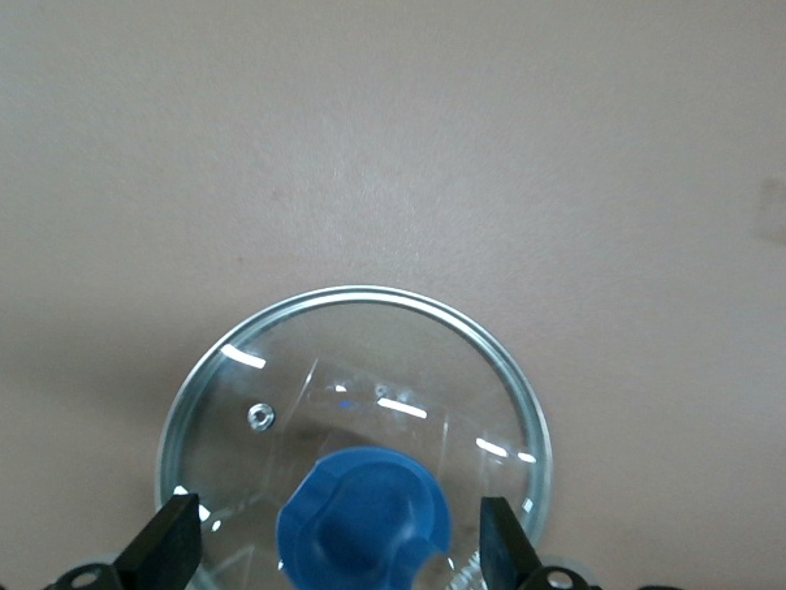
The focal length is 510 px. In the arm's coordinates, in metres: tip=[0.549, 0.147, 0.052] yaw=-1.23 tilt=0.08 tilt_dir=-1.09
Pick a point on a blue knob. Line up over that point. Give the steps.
Blue knob: at (365, 520)
Where the gripper would land: (341, 495)
Offset right in the picture: about 0.007 m
Offset up in the picture: about -0.009 m
Picture right, in the arm's axes = (cos(yaw), sin(yaw)) = (cos(-1.23), sin(-1.23)) = (0.334, -0.942)
Picture up, in the arm's axes = (-sin(yaw), cos(yaw)) = (0.942, 0.334)
Move = offset right * picture right + offset up * picture up = 0.007 * (0.334, -0.942) + (-0.009) * (0.942, 0.334) = (-0.006, -0.010) m
Target = tip + move = (0.549, 0.147) + (-0.006, -0.010) = (0.543, 0.137) m
Length of the move = sqrt((-0.006)^2 + (-0.010)^2) = 0.012 m
Lined up to begin with (within 0.02 m)? 0.012 < 0.02, so yes
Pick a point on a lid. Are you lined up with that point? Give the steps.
Lid: at (341, 371)
Where the gripper would land: (341, 495)
Offset right in the picture: about 0.002 m
Offset up in the picture: about 0.034 m
Picture right, in the arm's axes = (cos(yaw), sin(yaw)) = (cos(-1.23), sin(-1.23)) = (0.334, -0.942)
Picture up, in the arm's axes = (-sin(yaw), cos(yaw)) = (0.942, 0.334)
Move = offset right * picture right + offset up * picture up = 0.002 * (0.334, -0.942) + 0.034 * (0.942, 0.334) = (0.033, 0.009) m
Target = tip + move = (0.549, 0.147) + (0.033, 0.009) = (0.582, 0.156) m
Length of the move = sqrt(0.033^2 + 0.009^2) = 0.034 m
Lined up (within 0.02 m)? 0.034 >= 0.02, so no
